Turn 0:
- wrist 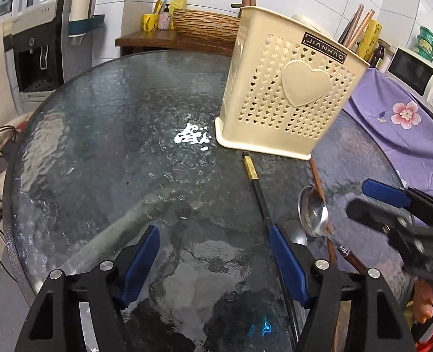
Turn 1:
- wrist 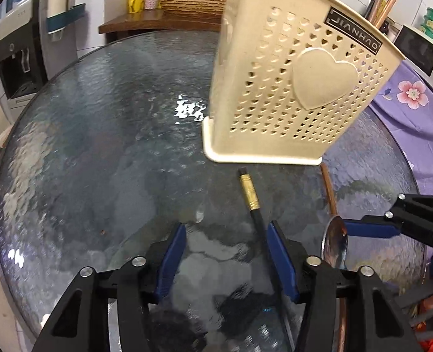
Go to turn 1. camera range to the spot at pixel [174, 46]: 33 cm.
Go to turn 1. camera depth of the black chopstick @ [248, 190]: 15 cm.
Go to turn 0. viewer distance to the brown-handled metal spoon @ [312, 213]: 16 cm.
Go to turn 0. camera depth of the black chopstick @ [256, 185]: 19 cm.
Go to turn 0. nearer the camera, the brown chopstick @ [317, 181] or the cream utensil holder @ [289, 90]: The cream utensil holder.
